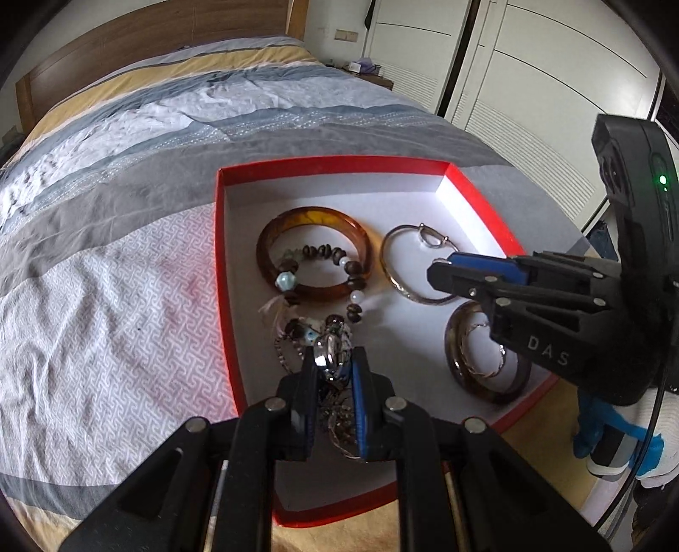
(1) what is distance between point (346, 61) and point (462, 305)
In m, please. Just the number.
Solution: 1.907
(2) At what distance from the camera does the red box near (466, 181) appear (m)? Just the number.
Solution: 0.200
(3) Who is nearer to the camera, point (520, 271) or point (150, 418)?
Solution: point (150, 418)
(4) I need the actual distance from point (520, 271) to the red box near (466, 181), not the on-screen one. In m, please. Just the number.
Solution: 0.109
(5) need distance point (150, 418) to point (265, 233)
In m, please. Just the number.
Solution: 0.134
